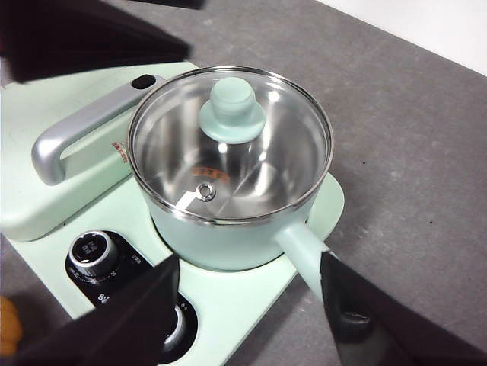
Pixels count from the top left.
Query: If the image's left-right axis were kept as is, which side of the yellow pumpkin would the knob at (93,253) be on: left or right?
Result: right
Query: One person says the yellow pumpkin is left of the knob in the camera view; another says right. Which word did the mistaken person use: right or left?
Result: right
